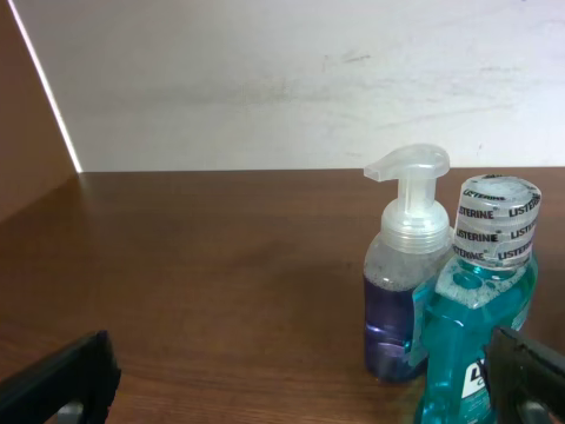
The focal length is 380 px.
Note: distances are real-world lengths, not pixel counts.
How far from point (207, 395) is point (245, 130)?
43.7 cm

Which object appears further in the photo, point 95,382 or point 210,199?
point 210,199

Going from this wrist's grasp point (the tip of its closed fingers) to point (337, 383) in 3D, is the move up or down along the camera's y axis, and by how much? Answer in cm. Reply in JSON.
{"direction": "down", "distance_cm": 9.4}

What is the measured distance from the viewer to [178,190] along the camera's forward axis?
0.631 m

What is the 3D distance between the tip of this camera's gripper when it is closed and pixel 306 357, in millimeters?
230

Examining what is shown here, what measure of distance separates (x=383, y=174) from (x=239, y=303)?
0.222 metres

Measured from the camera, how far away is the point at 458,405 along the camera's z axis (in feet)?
0.598

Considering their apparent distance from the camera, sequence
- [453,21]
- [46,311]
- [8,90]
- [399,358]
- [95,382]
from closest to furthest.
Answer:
1. [95,382]
2. [399,358]
3. [46,311]
4. [453,21]
5. [8,90]

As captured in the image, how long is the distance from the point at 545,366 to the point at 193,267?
396 millimetres

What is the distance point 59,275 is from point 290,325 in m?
0.292

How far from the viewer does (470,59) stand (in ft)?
1.660

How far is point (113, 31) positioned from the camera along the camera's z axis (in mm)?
603

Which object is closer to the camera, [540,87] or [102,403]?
[102,403]

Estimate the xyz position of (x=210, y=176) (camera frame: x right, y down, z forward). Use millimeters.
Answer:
(-124, -62, 671)

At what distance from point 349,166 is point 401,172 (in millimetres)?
425

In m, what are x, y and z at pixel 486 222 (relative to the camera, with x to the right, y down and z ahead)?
(0.082, 0.004, 0.148)

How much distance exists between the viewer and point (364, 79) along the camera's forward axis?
549mm

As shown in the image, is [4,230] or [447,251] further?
[4,230]

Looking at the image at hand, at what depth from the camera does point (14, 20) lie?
634 millimetres

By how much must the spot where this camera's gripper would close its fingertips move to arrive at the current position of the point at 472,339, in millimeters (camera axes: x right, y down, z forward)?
(78, 22, 66)

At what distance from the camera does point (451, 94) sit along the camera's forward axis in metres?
0.533

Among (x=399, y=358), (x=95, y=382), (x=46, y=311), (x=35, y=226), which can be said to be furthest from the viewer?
(x=35, y=226)

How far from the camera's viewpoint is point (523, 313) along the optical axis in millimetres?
175

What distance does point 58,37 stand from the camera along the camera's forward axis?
63.6 cm

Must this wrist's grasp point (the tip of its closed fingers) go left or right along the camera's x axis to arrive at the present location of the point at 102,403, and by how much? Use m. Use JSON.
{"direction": "left", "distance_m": 0.047}

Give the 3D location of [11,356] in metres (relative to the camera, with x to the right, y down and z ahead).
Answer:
(-0.241, 0.128, 0.351)

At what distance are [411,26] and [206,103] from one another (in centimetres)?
32.7
